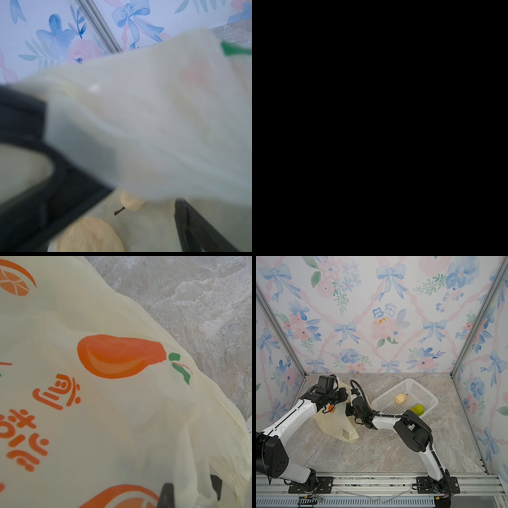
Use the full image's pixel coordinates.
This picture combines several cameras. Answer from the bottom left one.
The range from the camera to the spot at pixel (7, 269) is 22.6 centimeters.
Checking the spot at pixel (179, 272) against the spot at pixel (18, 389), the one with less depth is the spot at pixel (18, 389).
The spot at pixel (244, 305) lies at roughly 35.0 centimeters from the camera.
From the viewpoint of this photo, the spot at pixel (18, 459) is 18.6 centimeters away.
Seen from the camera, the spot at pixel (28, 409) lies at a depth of 20.0 centimeters.
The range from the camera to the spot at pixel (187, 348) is 30.6 centimeters.
